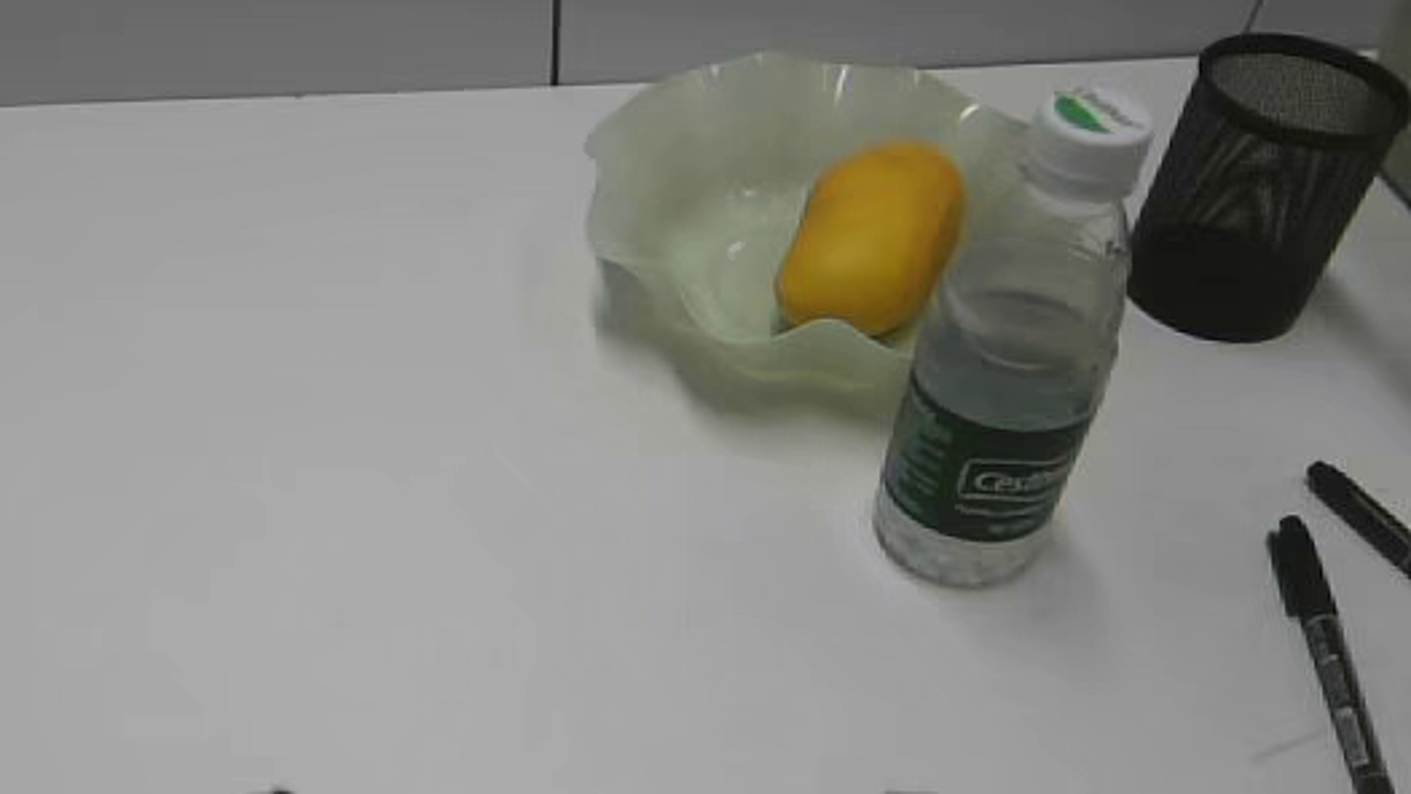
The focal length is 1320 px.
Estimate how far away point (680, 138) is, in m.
0.606
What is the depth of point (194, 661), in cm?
43.8
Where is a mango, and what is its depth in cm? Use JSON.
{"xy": [878, 234], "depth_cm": 53.5}
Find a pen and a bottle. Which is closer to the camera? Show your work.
Pen: at (1307, 596), depth: about 46.4 cm
Bottle: at (1020, 328), depth: about 39.7 cm
Compare the depths: 39.7 < 46.4
Closer: bottle
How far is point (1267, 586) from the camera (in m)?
0.476
